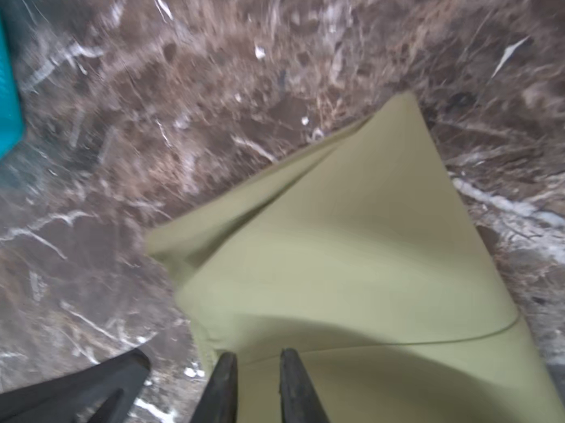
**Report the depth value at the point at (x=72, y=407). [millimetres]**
~130 mm

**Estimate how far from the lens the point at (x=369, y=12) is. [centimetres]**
~16.0 cm

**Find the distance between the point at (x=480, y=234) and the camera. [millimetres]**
~150 mm

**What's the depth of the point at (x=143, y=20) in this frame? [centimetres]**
~22.7 cm

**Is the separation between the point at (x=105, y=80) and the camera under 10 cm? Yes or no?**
no

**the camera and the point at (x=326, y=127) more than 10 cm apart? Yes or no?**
yes

